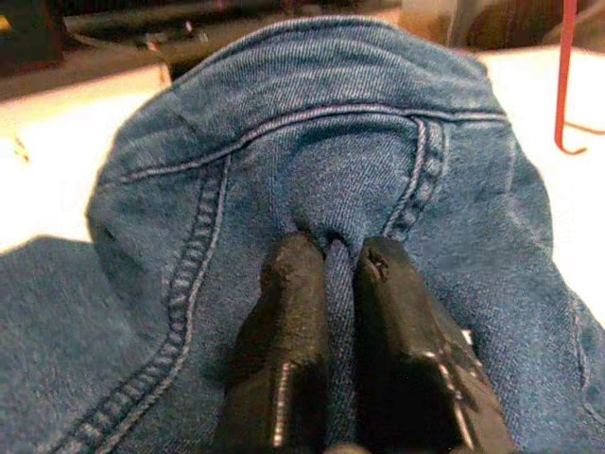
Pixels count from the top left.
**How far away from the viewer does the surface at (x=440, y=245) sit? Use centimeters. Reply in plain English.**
From the lens, the surface at (x=440, y=245) is about 11.5 cm away.

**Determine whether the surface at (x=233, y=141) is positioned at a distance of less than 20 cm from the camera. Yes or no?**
Yes.

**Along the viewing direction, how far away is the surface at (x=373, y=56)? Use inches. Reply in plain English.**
Relative to the camera, the surface at (x=373, y=56) sits at a depth of 4.7 in.

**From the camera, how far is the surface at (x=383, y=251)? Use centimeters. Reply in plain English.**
The estimated depth of the surface at (x=383, y=251) from the camera is 8.7 cm.

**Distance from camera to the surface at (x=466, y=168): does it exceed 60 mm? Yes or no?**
Yes.

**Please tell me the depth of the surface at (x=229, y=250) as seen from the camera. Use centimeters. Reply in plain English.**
Measured from the camera, the surface at (x=229, y=250) is 12.0 cm away.

